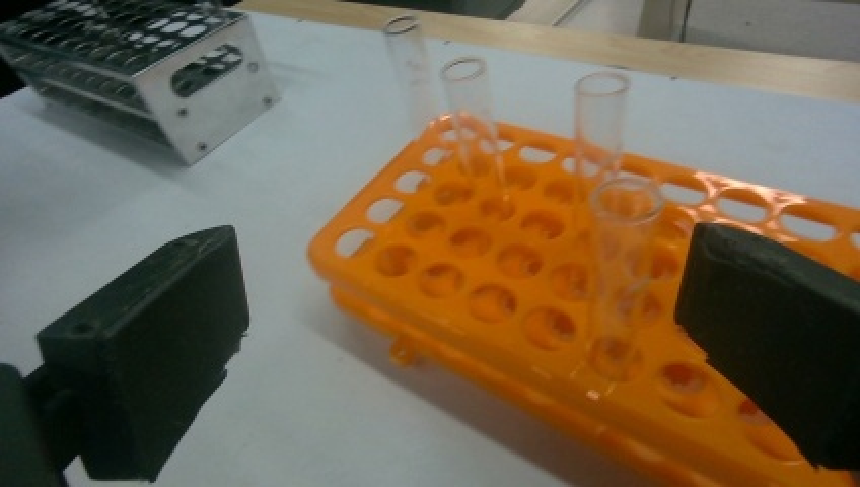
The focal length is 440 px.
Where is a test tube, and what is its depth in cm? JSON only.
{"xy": [404, 35], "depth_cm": 17.6}
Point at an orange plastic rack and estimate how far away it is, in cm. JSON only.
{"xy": [461, 276], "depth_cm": 17.4}
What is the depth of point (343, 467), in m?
0.18
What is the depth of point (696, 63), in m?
0.38
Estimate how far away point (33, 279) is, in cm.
27.5
